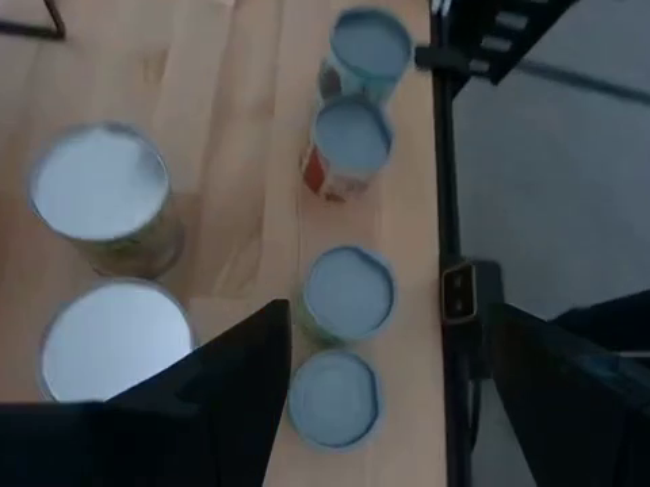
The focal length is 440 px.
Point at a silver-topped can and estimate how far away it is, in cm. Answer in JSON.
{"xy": [347, 153], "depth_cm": 32.0}
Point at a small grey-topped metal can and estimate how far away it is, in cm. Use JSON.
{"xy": [344, 306], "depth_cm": 28.7}
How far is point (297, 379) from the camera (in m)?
0.282
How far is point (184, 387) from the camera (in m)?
0.062
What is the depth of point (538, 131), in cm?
156.3
